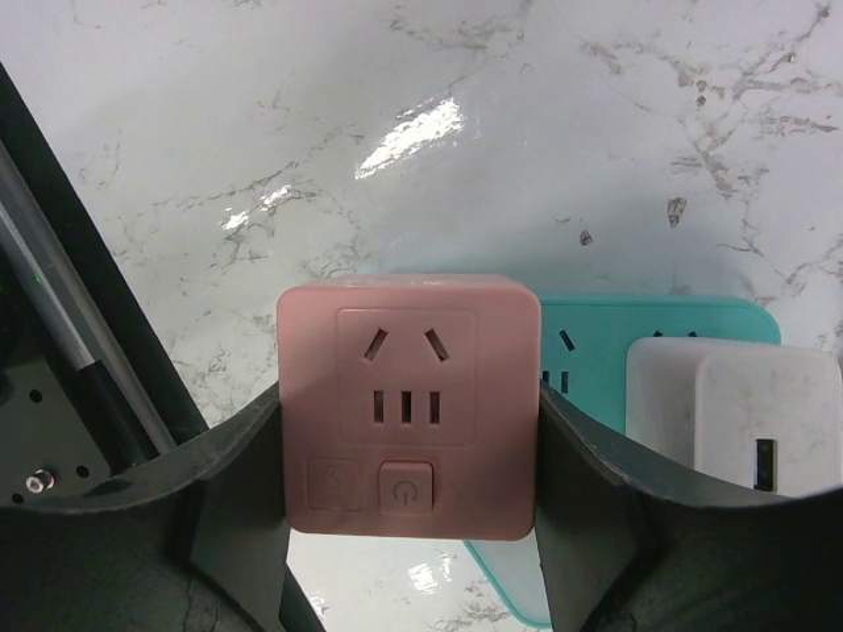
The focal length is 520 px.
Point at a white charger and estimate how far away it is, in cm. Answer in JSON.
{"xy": [747, 414], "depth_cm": 11.7}
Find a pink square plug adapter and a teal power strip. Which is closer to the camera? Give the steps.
Pink square plug adapter: pixel (411, 369), depth ≈ 11.6 cm
Teal power strip: pixel (589, 332), depth ≈ 17.2 cm
Depths: 11.6 < 17.2
Closer to the camera: pink square plug adapter
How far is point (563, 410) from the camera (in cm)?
11.5
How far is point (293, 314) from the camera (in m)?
0.116
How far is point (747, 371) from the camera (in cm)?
11.5
